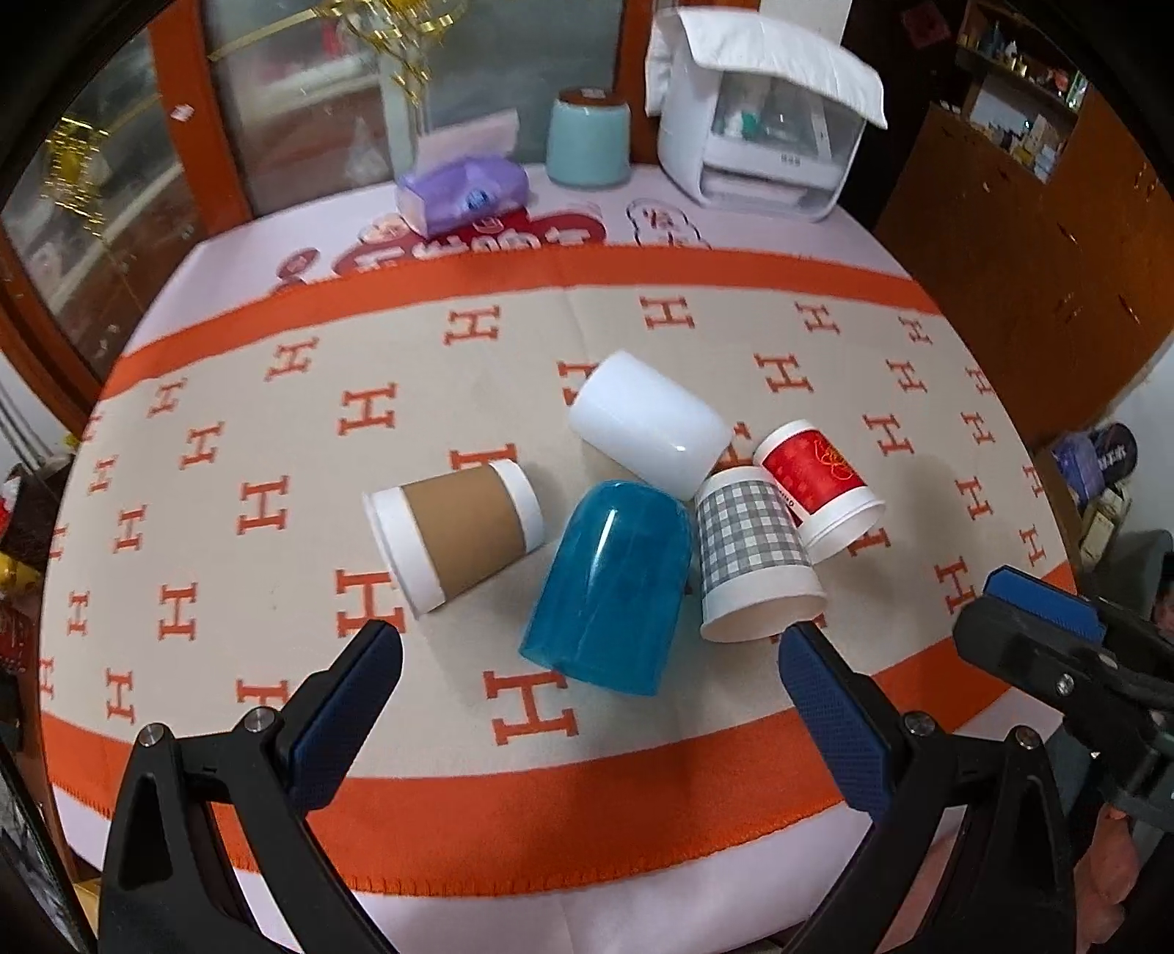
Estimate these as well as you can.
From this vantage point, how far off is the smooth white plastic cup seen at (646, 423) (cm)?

Somewhere near 26.4 centimeters.

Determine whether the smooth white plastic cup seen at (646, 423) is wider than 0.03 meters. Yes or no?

Yes.

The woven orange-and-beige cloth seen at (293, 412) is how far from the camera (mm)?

Approximately 308 millimeters.

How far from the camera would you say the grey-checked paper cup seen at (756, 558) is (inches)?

Looks like 8.4 inches.

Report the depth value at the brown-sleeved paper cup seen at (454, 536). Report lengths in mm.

The depth is 224 millimeters.

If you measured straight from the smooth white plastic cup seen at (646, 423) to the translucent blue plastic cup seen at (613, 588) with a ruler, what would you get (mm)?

Estimated: 103 millimeters.

